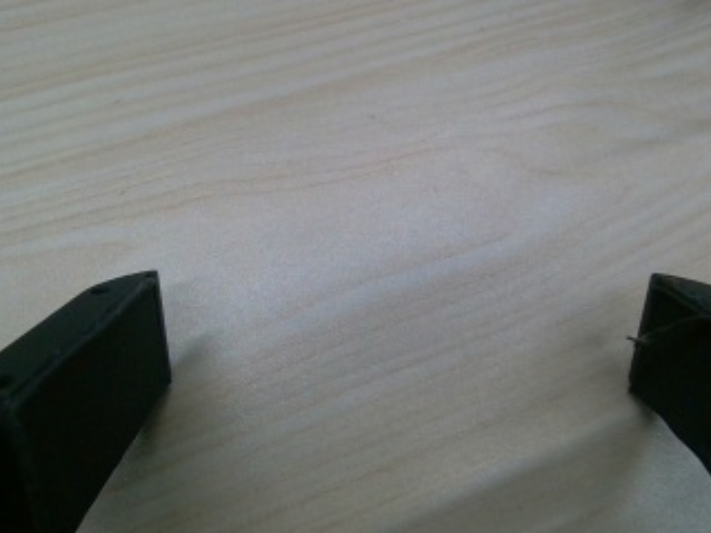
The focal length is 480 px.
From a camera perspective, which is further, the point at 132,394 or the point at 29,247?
the point at 29,247

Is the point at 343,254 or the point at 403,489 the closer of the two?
the point at 403,489

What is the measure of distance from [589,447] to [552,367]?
17mm

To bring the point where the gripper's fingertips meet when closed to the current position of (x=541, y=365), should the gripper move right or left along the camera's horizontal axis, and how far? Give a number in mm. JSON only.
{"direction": "right", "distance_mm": 30}

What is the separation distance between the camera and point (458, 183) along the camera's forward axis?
0.12m

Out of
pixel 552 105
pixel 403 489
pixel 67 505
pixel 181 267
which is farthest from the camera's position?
pixel 552 105

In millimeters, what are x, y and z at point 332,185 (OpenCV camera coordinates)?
(-6, -21, 123)

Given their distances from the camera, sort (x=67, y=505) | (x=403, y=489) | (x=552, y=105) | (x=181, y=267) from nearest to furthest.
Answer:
1. (x=67, y=505)
2. (x=403, y=489)
3. (x=181, y=267)
4. (x=552, y=105)

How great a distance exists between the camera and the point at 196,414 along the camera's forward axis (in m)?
0.10

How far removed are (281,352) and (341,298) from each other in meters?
0.02

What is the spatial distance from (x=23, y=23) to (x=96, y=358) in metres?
0.14

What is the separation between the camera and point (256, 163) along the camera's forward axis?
0.13 m

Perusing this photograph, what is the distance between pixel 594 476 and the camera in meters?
0.09

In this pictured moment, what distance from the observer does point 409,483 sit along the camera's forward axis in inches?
3.66

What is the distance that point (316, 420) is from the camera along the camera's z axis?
3.86 inches

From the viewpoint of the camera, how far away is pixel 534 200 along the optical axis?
12.0 centimetres

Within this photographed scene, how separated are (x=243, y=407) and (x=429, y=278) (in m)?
0.05

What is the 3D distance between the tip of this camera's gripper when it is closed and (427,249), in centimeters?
1.4

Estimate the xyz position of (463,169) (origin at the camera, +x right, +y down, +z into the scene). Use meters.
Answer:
(0.028, -0.025, 0.124)

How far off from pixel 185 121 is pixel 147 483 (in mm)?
91

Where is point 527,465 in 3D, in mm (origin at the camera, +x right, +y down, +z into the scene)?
(34, 39, 94)

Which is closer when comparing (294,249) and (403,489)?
(403,489)

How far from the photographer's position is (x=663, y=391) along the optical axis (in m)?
0.08

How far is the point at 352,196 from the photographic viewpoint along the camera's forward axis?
0.12 m

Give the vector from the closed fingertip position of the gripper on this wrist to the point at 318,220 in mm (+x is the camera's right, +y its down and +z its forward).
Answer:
(-19, -19, 5)

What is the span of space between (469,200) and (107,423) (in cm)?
9.1

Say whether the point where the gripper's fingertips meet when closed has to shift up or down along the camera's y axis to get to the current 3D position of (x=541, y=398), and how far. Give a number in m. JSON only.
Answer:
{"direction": "down", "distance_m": 0.020}
